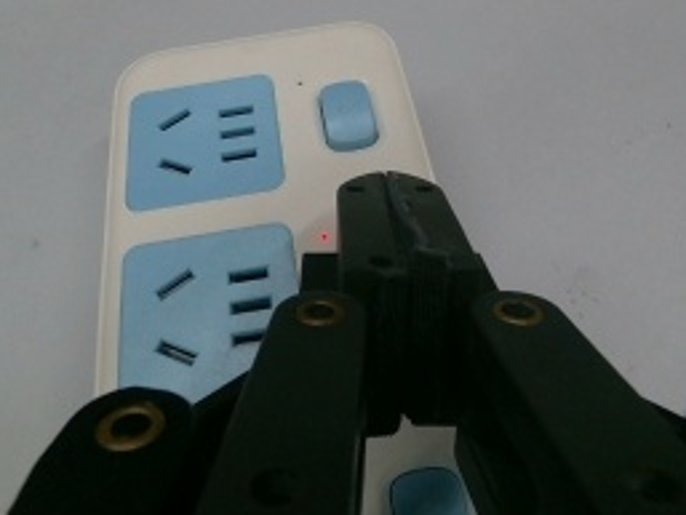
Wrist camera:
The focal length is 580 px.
Would the left arm have the shorter reach to the power strip, if arms stood at the photo's left and right edges?
yes
Looking at this photo directly, which side of the picture is the power strip on, left or right?
left
